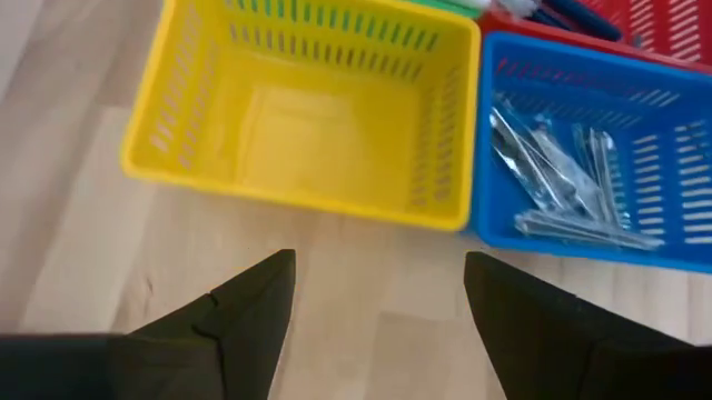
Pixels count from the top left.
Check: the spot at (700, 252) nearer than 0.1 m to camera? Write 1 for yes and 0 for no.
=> 0
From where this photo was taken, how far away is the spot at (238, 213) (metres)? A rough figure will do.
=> 0.21 m.
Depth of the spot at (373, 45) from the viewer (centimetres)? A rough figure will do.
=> Somewhere near 21 cm.
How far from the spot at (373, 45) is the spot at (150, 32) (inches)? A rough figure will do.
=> Close to 5 in.
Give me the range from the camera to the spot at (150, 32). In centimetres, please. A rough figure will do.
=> I'd say 22 cm.
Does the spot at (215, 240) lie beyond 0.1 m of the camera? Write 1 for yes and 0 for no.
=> 1
